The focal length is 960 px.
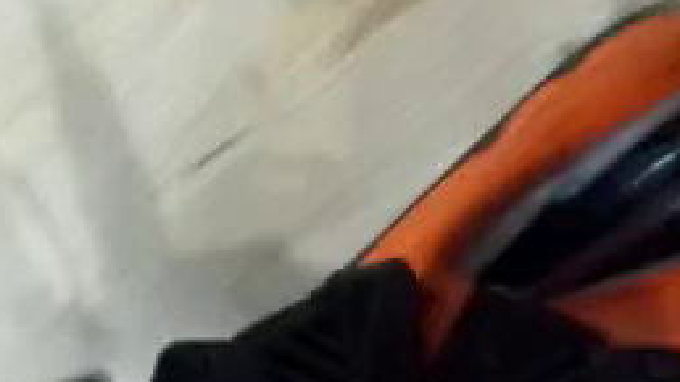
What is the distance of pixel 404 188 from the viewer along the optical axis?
1.062 feet

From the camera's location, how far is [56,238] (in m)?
0.41

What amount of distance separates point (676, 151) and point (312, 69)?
155 millimetres

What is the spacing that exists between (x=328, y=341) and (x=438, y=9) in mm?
170

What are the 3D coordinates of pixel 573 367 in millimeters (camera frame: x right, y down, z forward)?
(36, 27, 144)

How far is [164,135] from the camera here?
14.47 inches

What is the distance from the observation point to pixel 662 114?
20.2 cm

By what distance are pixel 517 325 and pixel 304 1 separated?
191 millimetres

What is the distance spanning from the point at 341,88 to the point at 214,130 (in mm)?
56

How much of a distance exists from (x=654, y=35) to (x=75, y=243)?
26.8 cm

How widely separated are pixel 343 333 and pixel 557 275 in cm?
6.5

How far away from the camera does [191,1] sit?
34.6 cm

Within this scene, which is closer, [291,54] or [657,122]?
[657,122]

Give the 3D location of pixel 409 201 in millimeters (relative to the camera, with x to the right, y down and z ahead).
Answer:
(24, 4, 324)

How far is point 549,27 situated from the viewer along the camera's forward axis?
28.6cm

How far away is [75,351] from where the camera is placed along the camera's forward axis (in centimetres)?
42.1

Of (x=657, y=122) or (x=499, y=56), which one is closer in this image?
(x=657, y=122)

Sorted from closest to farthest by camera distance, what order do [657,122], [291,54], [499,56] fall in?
[657,122] < [499,56] < [291,54]

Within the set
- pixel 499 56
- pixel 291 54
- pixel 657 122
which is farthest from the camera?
pixel 291 54

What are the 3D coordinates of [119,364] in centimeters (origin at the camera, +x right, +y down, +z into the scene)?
(-9.2, 7.3, 41.2)

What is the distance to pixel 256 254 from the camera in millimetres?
361

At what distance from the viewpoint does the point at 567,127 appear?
207 millimetres
